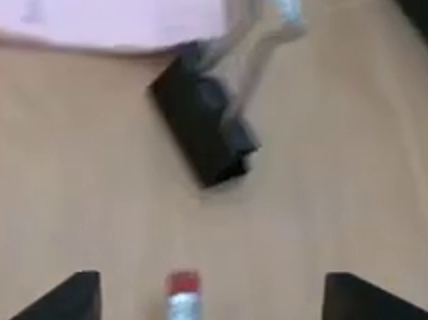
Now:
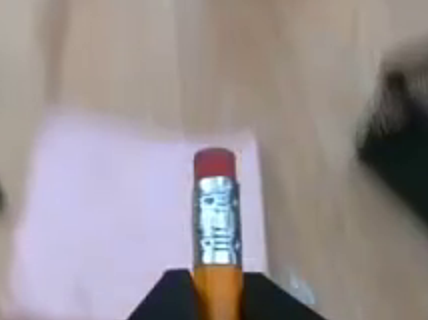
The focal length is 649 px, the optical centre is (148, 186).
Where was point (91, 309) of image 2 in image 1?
[48, 26]
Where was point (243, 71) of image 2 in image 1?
out of view
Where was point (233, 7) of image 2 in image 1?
out of view
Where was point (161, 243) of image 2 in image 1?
out of view
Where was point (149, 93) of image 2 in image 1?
out of view
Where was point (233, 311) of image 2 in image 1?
on the gripper
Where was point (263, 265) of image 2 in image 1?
out of view
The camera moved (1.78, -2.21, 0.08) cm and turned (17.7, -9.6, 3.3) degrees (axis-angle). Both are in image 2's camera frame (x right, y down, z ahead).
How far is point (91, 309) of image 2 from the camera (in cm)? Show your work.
Match in image 1: (48, 26)
Lens distortion: small
Without the rotation = (48, 26) rotated by (-17.7, 9.6, -3.3) degrees = (156, 233)
Shift in y = 233 − 309 = -76 px
Pixels from centre = 233 − 186 = 47 px
Depth = (focal length × move down − pixels from centre × move ahead) ÷ shift = (649 × (-2.21) − 47 × 0.08) ÷ (-76) = (-1434.29 − 3.76) ÷ (-76) = -1438.05 ÷ (-76) = 18.9 cm
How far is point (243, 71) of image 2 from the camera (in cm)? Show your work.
Match in image 1: out of view, so can't triangulate
Estimated depth ≈ 25.5 cm
